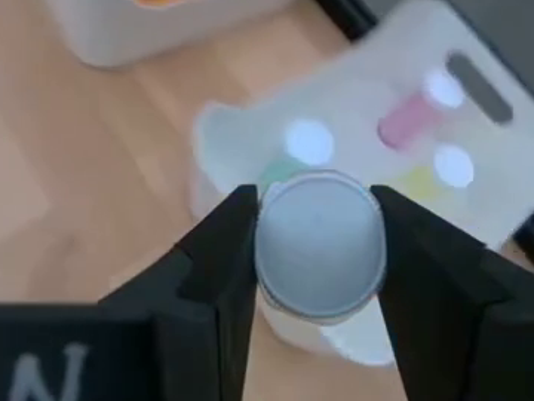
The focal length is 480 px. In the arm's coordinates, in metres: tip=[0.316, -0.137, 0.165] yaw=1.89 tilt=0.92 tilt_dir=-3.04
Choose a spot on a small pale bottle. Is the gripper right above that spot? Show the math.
Small pale bottle: pixel (319, 245)
Spot straight below the gripper: (312, 222)
Offset right in the image ≈ -0.003 m
Offset up in the image ≈ -0.009 m
Image right, in the arm's axes = (cos(yaw), sin(yaw)) = (cos(1.89), sin(1.89)) = (-0.314, 0.949)
Image up, in the arm's axes = (-sin(yaw), cos(yaw)) = (-0.949, -0.314)
Move = offset right × image right + offset up × image up = -0.003 × (-0.314, 0.949) + (-0.009) × (-0.949, -0.314) = (0.009, 0.000) m
New position = tip + move = (0.316, -0.137) + (0.009, 0.000) = (0.325, -0.137) m
Length of the move = √(0.009² + 0.000²) = 0.009 m
Lined up (within 0.02 m)? 0.009 < 0.02, so yes
